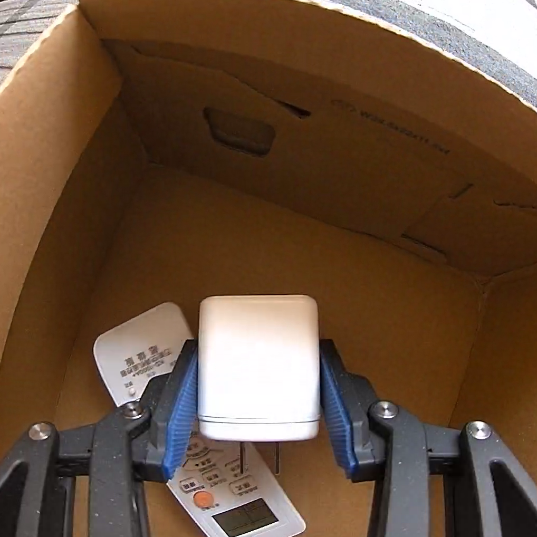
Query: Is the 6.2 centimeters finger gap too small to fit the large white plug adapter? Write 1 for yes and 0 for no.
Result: 0
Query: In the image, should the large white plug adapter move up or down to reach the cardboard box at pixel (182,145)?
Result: Up.
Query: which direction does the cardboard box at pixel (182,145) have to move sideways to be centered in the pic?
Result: Right.
